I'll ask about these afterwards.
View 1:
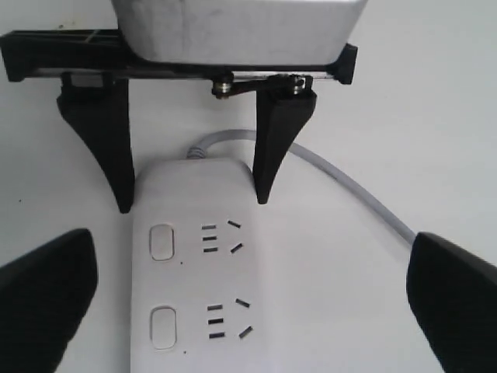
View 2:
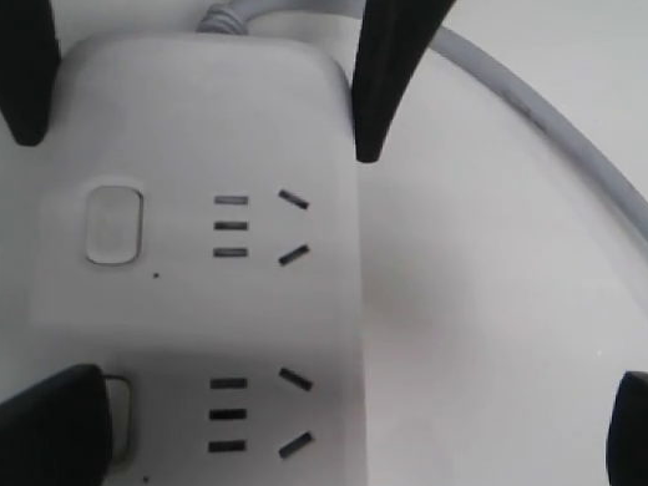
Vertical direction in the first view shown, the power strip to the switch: up.
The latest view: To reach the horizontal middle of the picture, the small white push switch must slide right.
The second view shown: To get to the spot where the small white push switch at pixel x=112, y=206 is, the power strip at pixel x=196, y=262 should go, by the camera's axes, 1.9 centimeters left, 1.3 centimeters up and 0.1 centimeters forward.
